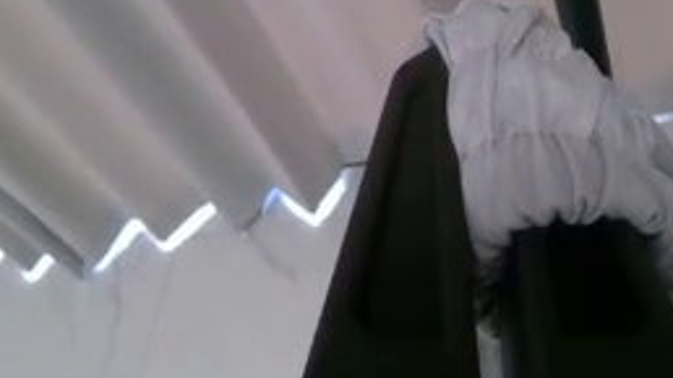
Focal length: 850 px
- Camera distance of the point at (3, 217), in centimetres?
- Roughly 169.9 centimetres.
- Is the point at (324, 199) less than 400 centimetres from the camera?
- yep
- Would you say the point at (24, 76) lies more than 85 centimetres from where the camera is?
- yep
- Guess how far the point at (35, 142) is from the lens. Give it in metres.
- 1.602 metres.
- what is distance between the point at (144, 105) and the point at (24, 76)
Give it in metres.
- 0.206 metres
